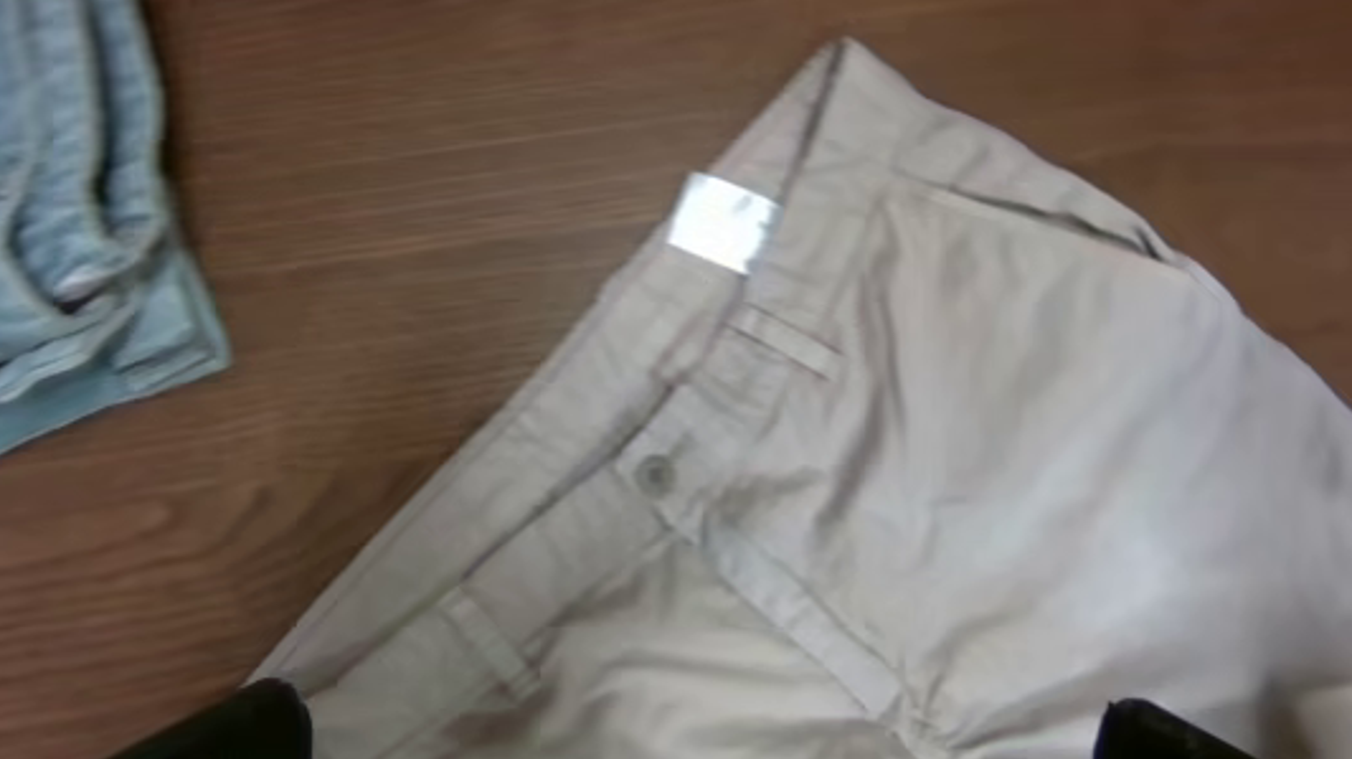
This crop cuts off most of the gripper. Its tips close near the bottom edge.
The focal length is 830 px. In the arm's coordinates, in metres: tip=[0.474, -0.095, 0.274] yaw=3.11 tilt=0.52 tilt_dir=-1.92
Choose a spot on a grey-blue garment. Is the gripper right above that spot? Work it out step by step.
Grey-blue garment: at (52, 305)
Where the gripper would land: (593, 534)
Gap right in the image ≈ -0.192 m
Gap up in the image ≈ 0.084 m
Image right, in the arm's axes = (cos(yaw), sin(yaw)) = (cos(3.11), sin(3.11)) = (-1.000, 0.032)
Image up, in the arm's axes = (-sin(yaw), cos(yaw)) = (-0.032, -1.000)
Move = gap right × image right + gap up × image up = -0.192 × (-1.000, 0.032) + 0.084 × (-0.032, -1.000) = (0.189, -0.090) m
New position = tip + move = (0.474, -0.095) + (0.189, -0.090) = (0.663, -0.185) m
Length of the move = √(0.189² + (-0.090)²) = 0.209 m
Lined up (within 0.02 m)? 0.209 ≥ 0.02, so no
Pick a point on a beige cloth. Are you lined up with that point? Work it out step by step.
Beige cloth: at (909, 493)
Where the gripper would land: (593, 534)
Gap right in the image ≈ 0.152 m
Gap up in the image ≈ 0.020 m
Image right, in the arm's axes = (cos(yaw), sin(yaw)) = (cos(3.11), sin(3.11)) = (-1.000, 0.032)
Image up, in the arm's axes = (-sin(yaw), cos(yaw)) = (-0.032, -1.000)
Move = gap right × image right + gap up × image up = 0.152 × (-1.000, 0.032) + 0.020 × (-0.032, -1.000) = (-0.153, -0.015) m
New position = tip + move = (0.474, -0.095) + (-0.153, -0.015) = (0.321, -0.110) m
Length of the move = √((-0.153)² + (-0.015)²) = 0.154 m
Lined up (within 0.02 m)? 0.154 ≥ 0.02, so no
